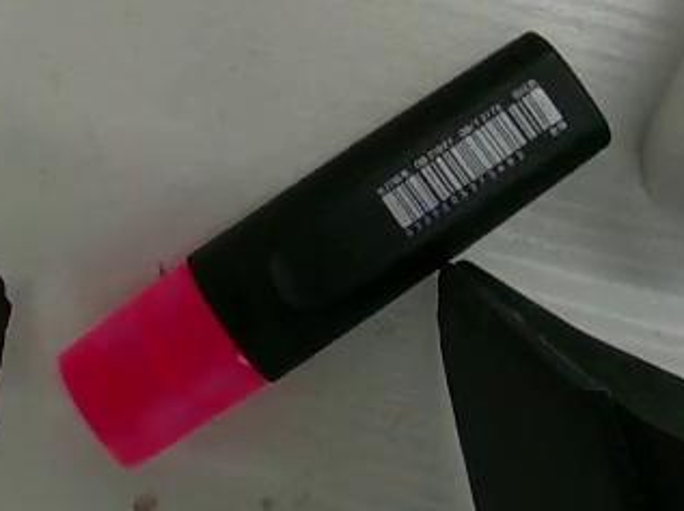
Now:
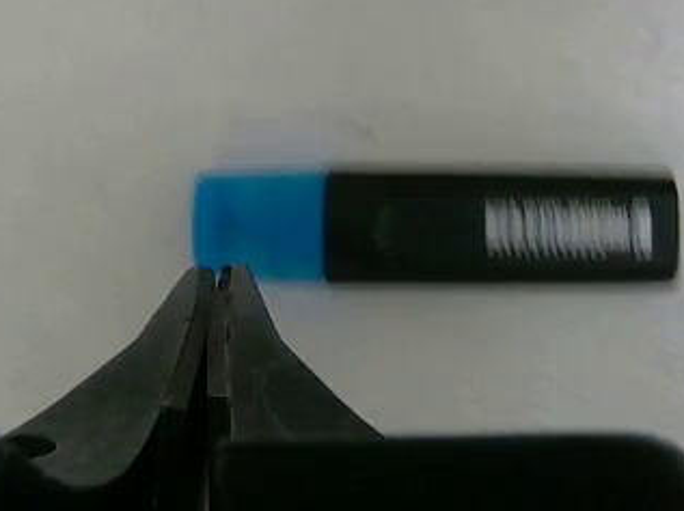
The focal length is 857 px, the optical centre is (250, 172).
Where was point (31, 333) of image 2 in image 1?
out of view
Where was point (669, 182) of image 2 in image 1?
moved
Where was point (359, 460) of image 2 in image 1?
on the gripper
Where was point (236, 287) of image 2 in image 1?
on the gripper
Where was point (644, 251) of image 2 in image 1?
moved
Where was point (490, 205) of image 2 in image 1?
moved
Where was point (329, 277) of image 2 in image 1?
moved
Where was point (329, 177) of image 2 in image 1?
moved
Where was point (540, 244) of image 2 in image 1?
moved
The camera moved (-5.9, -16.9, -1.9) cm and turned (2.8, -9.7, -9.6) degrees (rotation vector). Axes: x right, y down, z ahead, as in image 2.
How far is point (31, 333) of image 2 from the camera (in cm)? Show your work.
In image 1: out of view, so can't triangulate
Estimated depth ≈ 23.0 cm
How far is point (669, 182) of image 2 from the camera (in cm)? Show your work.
In image 1: it moved, so can't triangulate
Estimated depth ≈ 17.6 cm
